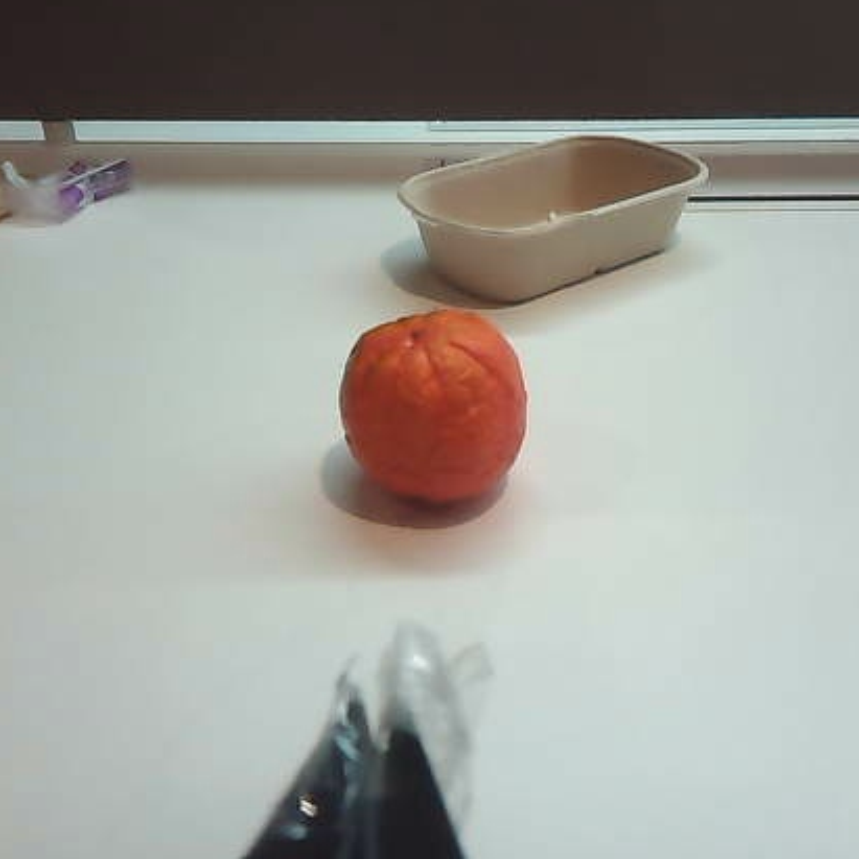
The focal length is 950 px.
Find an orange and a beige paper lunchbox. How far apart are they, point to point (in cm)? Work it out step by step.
Orange: pixel (431, 387), depth: about 32.4 cm
Beige paper lunchbox: pixel (617, 212), depth: about 52.2 cm
Gap in the image plane: about 13.2 cm
Depth gap = 52.2 - 32.4 = 19.8 cm
Distance = sqrt(gap in the image plane^2 + depth gap^2) = sqrt(13.2^2 + 19.8^2) = 23.8 cm
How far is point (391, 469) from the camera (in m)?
0.342
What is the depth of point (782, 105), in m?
0.748
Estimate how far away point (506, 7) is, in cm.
70.8
